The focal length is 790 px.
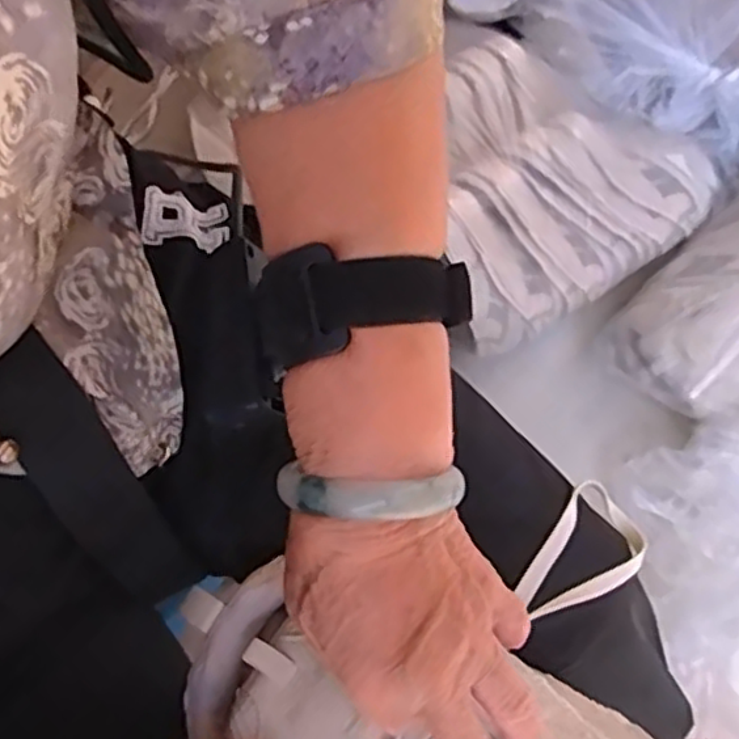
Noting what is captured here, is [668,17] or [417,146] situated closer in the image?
[417,146]

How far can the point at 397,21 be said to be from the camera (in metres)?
0.249

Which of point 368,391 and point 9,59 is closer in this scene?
point 9,59

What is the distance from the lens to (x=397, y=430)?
0.260 meters

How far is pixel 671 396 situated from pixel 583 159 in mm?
239

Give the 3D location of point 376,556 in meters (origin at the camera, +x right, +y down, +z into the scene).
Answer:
(0.002, 0.064, 0.267)

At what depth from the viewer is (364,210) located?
25.6cm

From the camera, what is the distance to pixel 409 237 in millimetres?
262

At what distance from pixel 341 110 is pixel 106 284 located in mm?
115

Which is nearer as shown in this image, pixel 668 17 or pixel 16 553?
pixel 16 553

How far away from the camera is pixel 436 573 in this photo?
0.915 ft

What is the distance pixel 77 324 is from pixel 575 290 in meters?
0.566

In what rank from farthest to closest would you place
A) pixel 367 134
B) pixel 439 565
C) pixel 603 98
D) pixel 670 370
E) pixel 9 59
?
pixel 603 98, pixel 670 370, pixel 439 565, pixel 367 134, pixel 9 59

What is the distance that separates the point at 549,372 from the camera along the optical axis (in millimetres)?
862

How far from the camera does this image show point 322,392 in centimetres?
26.0

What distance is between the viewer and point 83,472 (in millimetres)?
282

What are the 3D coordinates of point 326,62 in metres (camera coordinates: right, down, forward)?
(-0.014, -0.091, 0.246)

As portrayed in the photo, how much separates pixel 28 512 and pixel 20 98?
0.147 metres

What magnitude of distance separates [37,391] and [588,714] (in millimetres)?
285

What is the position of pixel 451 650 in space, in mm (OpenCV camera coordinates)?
(29, 100, 276)

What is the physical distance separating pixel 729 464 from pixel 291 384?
60.2 centimetres

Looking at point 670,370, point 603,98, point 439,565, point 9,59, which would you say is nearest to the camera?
point 9,59

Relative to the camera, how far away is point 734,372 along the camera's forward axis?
77.7cm
